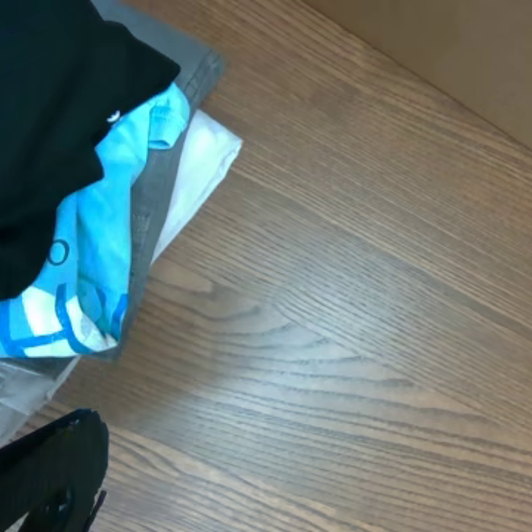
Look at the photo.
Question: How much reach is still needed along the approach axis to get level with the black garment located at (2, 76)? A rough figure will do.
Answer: 17 centimetres.

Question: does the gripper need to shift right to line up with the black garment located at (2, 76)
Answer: No.

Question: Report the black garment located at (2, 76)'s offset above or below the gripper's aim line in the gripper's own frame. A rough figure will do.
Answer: Up: 6 centimetres.

